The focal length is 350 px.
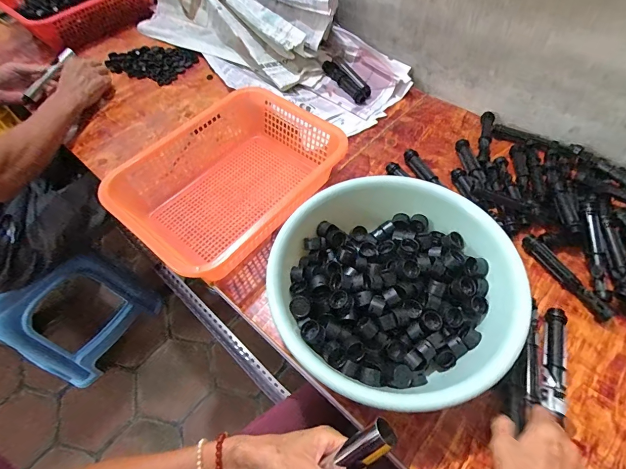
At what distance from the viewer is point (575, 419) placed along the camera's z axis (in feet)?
1.366

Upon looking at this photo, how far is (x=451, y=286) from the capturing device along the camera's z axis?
0.463 meters

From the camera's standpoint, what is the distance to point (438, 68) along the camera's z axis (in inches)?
28.85

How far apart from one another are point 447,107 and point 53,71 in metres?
0.911

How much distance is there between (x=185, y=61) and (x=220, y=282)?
2.170 ft

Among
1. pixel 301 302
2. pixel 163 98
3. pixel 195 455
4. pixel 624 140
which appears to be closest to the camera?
pixel 195 455

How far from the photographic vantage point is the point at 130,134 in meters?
0.757

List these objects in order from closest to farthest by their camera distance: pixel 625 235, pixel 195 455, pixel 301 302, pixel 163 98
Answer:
1. pixel 195 455
2. pixel 301 302
3. pixel 625 235
4. pixel 163 98

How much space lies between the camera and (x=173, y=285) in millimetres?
1167

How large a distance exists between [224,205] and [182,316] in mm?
756

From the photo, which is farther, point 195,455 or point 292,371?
point 292,371

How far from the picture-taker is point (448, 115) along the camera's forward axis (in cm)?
73.9

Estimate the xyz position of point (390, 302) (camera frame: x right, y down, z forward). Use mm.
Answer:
(101, 88, 458)

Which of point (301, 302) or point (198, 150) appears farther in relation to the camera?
point (198, 150)

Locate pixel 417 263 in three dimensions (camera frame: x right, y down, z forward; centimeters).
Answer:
(13.8, 3.8, 46.8)

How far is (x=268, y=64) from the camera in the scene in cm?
79.5

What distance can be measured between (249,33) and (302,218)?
0.575 meters

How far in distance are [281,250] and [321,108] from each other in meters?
0.405

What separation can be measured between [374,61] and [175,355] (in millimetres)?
1026

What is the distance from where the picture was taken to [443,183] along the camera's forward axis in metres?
0.620

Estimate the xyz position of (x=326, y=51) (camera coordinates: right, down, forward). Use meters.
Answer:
(0.031, -0.422, 0.813)

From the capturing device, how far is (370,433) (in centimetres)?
31.5

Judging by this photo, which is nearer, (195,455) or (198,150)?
(195,455)
